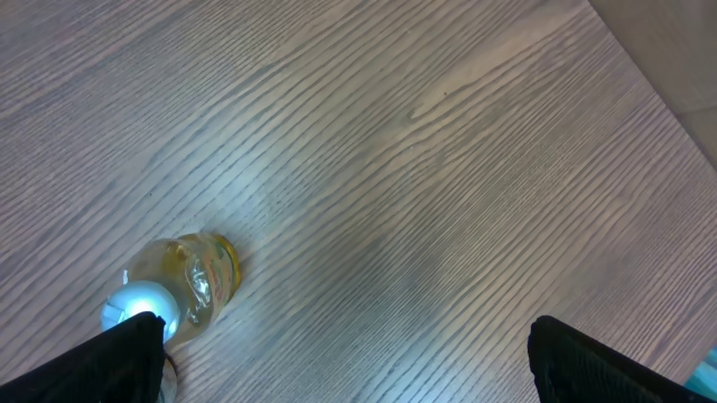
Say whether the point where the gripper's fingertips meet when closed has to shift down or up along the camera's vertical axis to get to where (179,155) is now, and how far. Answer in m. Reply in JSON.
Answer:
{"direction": "up", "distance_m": 0.074}

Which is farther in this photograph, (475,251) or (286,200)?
(475,251)

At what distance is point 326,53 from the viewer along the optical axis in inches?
13.71

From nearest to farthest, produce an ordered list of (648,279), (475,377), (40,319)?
(40,319) → (475,377) → (648,279)

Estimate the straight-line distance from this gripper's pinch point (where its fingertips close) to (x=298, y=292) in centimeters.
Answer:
24.5

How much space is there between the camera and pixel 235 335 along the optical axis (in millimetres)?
317

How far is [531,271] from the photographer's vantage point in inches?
14.78

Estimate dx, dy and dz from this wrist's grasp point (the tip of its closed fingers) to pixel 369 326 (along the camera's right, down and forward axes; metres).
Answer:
(0.013, 0.083, 0.245)

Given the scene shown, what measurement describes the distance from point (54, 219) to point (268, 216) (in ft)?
0.565

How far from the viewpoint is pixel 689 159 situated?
424 mm

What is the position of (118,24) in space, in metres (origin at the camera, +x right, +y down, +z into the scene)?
(-0.207, -0.154, 0.314)

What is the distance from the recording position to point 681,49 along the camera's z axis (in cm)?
38.5

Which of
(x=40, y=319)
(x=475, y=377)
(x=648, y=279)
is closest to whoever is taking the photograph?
(x=40, y=319)

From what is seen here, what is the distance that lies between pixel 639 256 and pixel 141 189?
514 millimetres

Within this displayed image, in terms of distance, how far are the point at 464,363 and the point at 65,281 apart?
0.362 m

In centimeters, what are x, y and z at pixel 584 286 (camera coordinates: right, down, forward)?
(24.5, 9.2, 38.6)

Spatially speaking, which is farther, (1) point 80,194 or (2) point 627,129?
(2) point 627,129

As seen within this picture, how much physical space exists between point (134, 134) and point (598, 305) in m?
0.490

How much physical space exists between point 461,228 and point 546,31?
0.242 m

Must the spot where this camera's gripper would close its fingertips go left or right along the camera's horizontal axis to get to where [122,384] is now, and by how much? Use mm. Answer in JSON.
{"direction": "left", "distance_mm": 51}

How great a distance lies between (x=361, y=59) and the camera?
0.355 m

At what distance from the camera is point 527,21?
394mm

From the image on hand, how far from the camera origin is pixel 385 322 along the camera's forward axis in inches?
13.50

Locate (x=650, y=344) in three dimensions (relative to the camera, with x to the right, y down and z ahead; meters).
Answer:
(0.325, 0.159, 0.396)

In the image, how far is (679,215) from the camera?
1.365 feet

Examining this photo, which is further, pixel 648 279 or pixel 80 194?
pixel 648 279

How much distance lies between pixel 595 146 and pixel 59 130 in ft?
1.719
